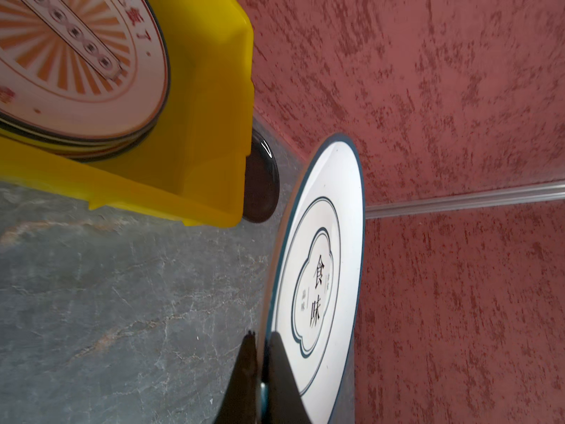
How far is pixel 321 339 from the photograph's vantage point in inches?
7.27

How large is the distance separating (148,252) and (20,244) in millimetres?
103

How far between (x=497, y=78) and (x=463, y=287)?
547 mm

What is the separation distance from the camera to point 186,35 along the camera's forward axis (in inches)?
11.24

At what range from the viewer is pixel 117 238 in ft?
0.740

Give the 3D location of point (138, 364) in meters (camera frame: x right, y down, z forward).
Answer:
(-0.147, 0.145, 0.231)

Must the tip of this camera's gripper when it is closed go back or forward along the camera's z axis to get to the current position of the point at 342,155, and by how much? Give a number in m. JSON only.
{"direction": "forward", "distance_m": 0.057}

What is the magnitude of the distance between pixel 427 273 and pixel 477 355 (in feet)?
0.699

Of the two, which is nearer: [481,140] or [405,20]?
[405,20]

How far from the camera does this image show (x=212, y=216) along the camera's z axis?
21.0cm

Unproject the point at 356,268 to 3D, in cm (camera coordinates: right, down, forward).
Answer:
(6.8, 4.9, 22.9)

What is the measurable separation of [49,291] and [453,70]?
0.547 metres

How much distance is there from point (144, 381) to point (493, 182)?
87.0 centimetres

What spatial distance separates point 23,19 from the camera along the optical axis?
151mm

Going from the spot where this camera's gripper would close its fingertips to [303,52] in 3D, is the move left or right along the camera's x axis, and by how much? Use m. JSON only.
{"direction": "right", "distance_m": 0.039}

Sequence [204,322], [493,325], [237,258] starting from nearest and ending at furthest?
[204,322] < [237,258] < [493,325]

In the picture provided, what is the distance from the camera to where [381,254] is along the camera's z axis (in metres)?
0.862

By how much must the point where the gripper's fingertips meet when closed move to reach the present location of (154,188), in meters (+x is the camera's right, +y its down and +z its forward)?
(-0.082, -0.066, 0.068)

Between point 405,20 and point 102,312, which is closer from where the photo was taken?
point 102,312

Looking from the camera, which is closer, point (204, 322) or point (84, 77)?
point (84, 77)

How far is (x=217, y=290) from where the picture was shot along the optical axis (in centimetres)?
32.7

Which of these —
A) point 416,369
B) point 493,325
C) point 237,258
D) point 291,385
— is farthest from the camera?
point 416,369

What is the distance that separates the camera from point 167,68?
0.757 feet

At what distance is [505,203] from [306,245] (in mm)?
849

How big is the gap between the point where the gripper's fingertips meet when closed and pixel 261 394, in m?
0.019

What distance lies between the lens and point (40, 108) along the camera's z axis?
0.153m

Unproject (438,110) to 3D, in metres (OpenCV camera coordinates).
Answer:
(0.276, -0.169, 0.452)
